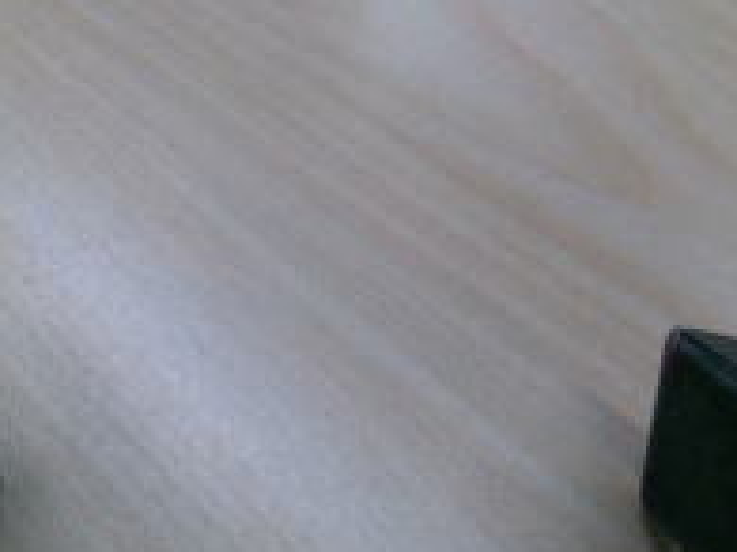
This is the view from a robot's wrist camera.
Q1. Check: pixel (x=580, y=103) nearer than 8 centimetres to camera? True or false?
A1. false

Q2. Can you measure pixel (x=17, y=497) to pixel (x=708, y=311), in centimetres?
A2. roughly 9.8 centimetres

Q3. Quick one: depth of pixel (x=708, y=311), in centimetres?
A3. I'd estimate 12.3 centimetres.

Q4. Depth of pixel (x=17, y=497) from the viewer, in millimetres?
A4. 97 millimetres, roughly.

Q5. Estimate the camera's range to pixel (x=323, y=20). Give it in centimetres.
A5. It's about 14.7 centimetres away.

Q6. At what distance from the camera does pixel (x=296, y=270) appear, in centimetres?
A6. Roughly 11.9 centimetres from the viewpoint.

